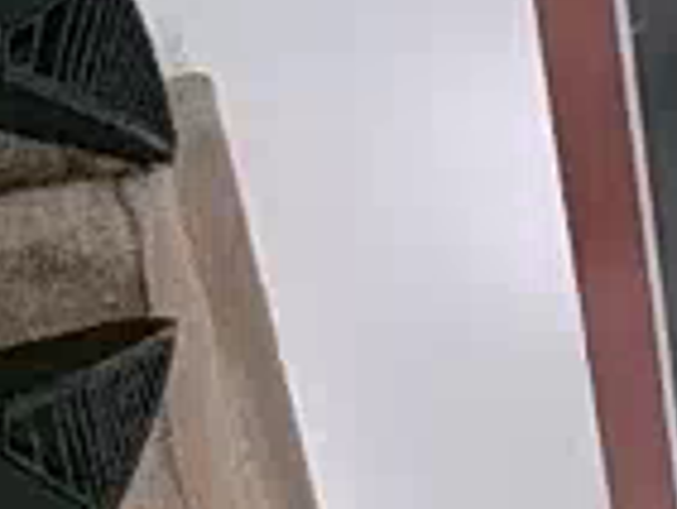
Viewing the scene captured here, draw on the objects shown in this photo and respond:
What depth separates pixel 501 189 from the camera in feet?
1.22

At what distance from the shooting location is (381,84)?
0.31m

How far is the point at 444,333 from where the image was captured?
33.8cm

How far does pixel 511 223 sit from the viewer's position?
379 millimetres

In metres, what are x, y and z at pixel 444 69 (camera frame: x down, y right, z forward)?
(-0.060, 0.035, 0.337)

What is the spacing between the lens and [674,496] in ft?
10.87

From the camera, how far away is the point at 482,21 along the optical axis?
0.36 metres

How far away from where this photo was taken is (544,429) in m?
0.40

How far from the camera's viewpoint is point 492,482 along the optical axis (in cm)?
36.9

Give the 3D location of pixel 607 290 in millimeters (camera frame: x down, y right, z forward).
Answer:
(100, 742, 2805)

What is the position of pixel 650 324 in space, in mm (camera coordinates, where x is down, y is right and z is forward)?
(217, 964, 3119)

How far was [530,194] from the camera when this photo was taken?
39.1 centimetres
